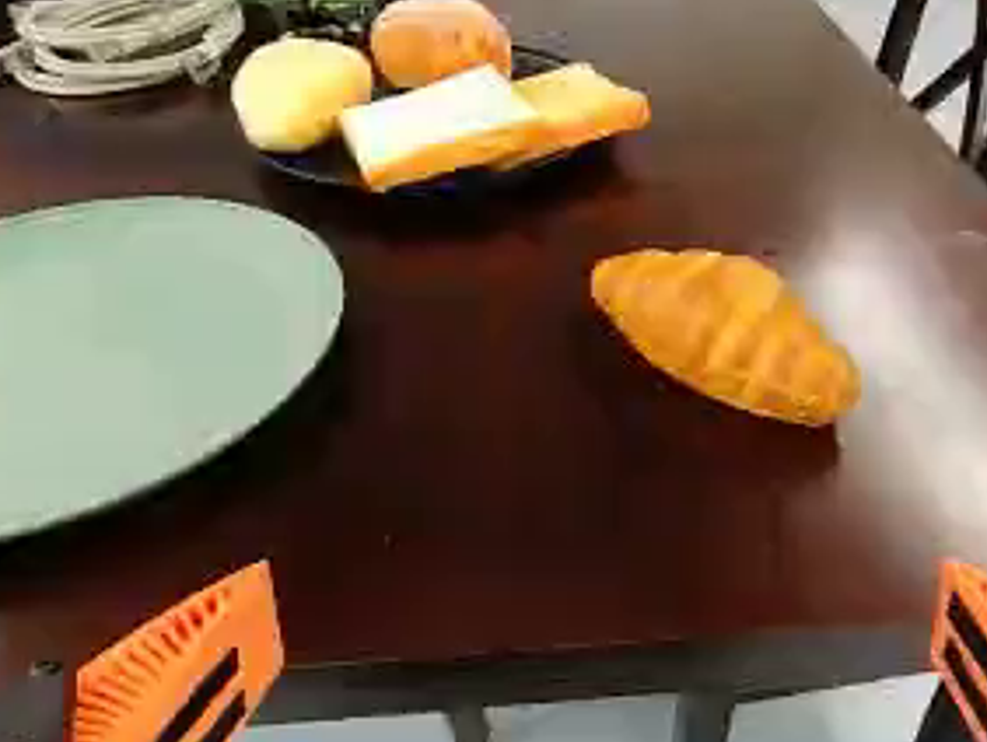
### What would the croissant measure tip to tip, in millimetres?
132 mm

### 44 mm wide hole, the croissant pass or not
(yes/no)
No

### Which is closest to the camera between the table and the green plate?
The table

